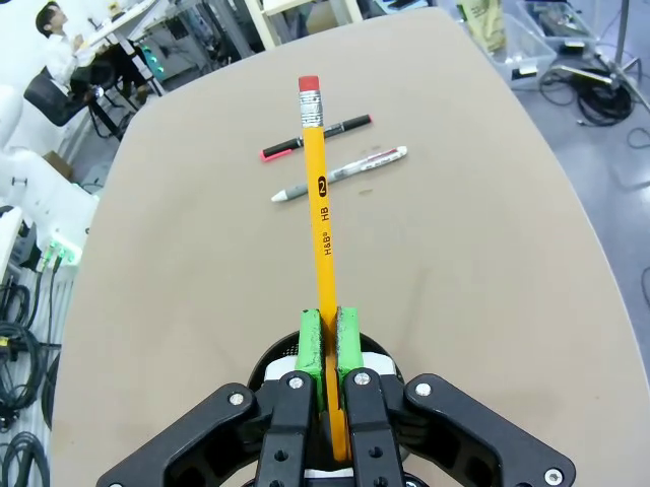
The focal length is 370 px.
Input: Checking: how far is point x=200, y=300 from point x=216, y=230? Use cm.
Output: They're about 8.0 cm apart.
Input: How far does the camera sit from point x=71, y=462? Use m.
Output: 0.290 m from the camera.
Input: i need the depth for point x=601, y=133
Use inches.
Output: 49.9 in, roughly.
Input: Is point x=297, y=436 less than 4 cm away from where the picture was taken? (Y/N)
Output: N.
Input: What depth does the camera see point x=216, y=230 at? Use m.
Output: 0.379 m.
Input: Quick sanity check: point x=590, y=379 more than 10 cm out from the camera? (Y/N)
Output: Y.
